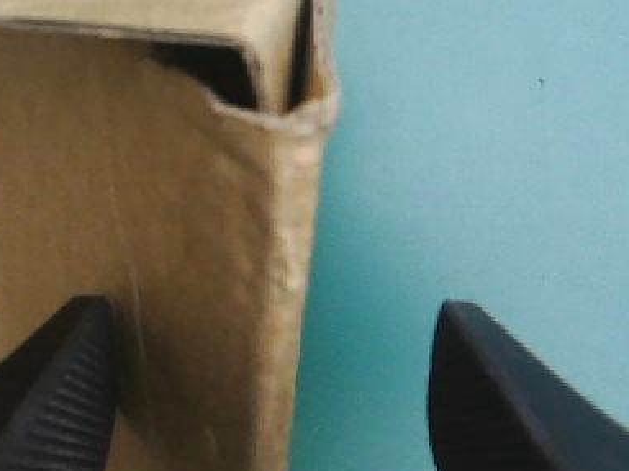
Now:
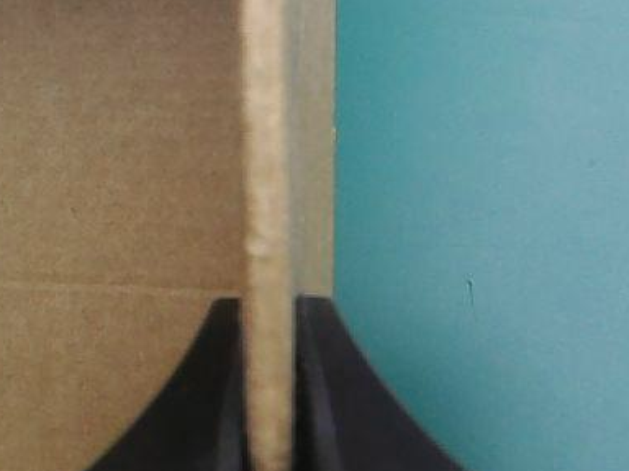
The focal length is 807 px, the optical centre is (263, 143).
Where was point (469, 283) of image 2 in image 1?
[529, 83]
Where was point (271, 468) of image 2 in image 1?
moved
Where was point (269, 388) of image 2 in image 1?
moved
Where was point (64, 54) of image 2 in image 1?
out of view
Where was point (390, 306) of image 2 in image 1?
[398, 109]
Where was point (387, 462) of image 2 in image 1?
on the gripper
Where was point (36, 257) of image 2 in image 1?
out of view
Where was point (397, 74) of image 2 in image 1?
out of view
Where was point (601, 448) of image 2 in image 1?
out of view
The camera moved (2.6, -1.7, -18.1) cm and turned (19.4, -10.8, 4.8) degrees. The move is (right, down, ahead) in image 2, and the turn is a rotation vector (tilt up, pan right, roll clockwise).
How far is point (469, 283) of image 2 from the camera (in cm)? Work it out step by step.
Match in image 1: (529, 83)
Lens distortion: small
Corrected for the turn = (529, 83) rotated by (-19.4, 10.8, -4.8) degrees = (729, 337)
Parallax in x = 729 - 469 = 260 px
Pixels from centre = 729 - 263 = 466 px
Depth = (focal length * move right - pixels from centre * move ahead) / parallax = (807 * 2.6 - 466 * (-18.1)) / 260 = (2098.2 - (-8434.6)) / 260 = 10532.8 / 260 = 40.5 cm
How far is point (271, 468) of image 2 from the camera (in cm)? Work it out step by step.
Match in image 1: it moved, so can't triangulate
Depth by eye ~ 8.8 cm
